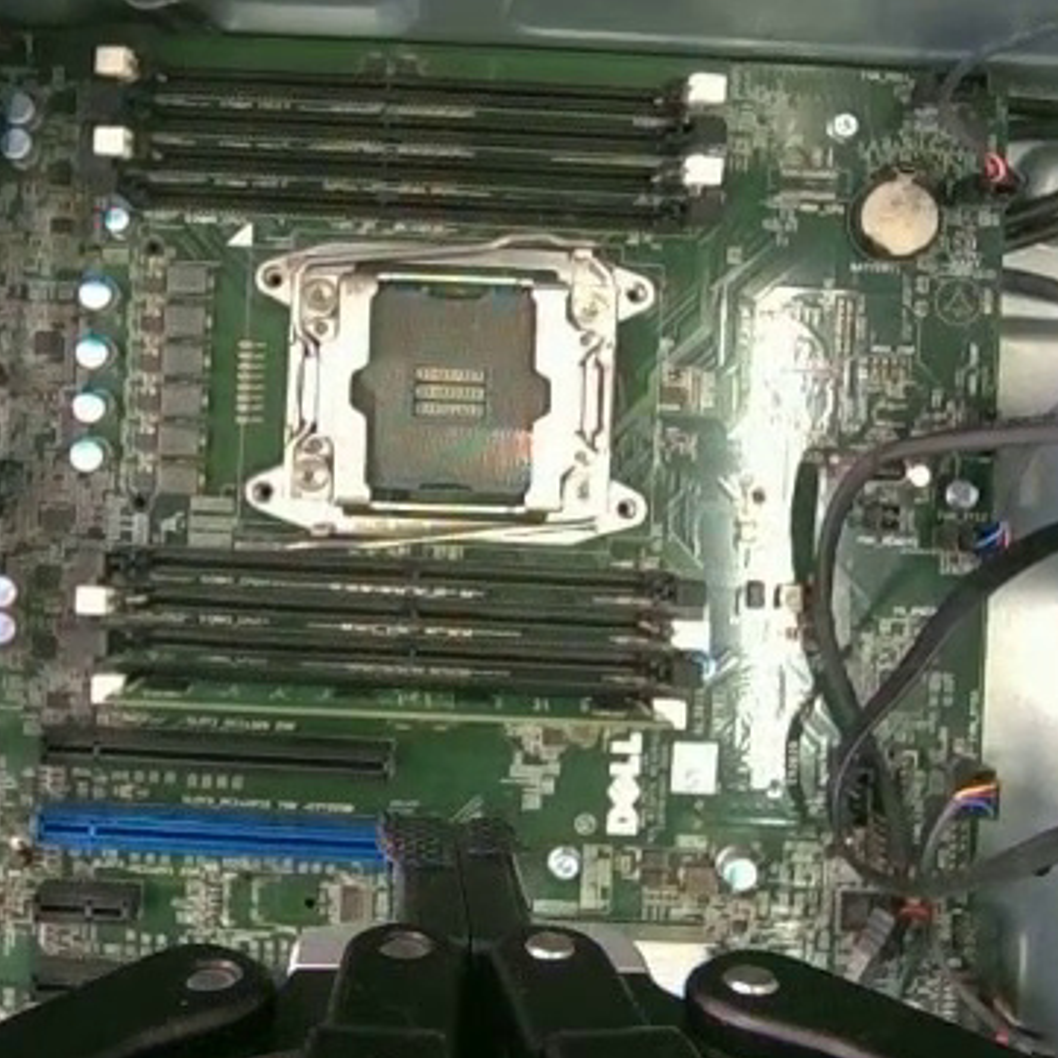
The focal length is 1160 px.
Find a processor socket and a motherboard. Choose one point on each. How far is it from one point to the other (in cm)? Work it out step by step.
Processor socket: pixel (446, 370), depth ≈ 30.4 cm
Motherboard: pixel (376, 408), depth ≈ 30.4 cm
Difference across the image ≈ 2.1 cm
Depth difference = 30.4 - 30.4 = 0.0 cm
Straight-line distance = √(difference across the image² + depth difference²) = √(2.1² + 0.0²) = 2.1 cm
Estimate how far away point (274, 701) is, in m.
0.306
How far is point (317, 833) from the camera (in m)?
0.301
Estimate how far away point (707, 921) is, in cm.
30.5
